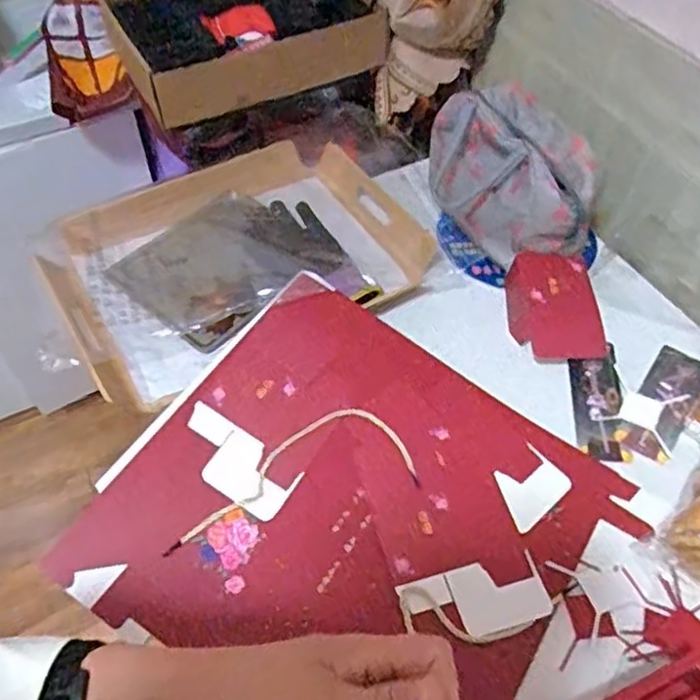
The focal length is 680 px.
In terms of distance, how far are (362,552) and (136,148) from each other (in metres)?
0.768

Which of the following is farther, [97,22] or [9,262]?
[9,262]

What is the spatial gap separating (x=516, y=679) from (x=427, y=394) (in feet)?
0.946

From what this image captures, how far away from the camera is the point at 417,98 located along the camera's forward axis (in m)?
1.022

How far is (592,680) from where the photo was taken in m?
0.582

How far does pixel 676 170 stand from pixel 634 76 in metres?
0.133

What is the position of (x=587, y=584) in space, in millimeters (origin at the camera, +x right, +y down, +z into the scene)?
(221, 218, 632)

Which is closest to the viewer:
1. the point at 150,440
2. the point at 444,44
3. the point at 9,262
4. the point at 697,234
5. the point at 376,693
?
the point at 376,693

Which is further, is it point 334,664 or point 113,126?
point 113,126

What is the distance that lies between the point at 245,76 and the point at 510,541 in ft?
2.439

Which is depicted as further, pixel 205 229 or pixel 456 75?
pixel 456 75

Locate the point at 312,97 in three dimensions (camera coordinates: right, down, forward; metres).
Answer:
(-0.058, -0.389, 1.046)

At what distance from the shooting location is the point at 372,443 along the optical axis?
2.293 feet

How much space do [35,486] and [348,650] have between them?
4.373ft

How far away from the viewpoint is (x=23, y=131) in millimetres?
1025

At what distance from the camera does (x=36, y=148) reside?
1050mm

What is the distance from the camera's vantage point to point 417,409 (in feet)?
2.383

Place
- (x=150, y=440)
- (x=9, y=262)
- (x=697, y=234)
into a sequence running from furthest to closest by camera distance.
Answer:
(x=9, y=262) > (x=697, y=234) > (x=150, y=440)

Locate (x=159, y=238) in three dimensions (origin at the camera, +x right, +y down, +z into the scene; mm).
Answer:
(-247, -145, 882)

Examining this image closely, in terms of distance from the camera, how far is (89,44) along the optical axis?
1.075 meters

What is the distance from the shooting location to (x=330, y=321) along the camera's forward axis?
0.757 meters

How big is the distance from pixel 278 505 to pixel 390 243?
0.378 metres

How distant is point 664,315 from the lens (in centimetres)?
85.4
